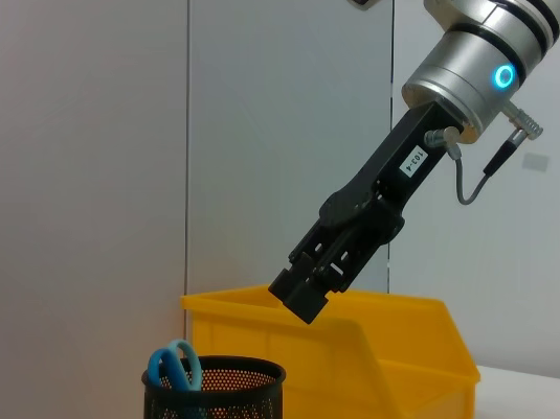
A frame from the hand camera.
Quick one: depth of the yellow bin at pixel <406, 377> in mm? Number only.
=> 559
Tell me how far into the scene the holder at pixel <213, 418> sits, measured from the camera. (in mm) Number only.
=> 332
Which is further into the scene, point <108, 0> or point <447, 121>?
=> point <108, 0>
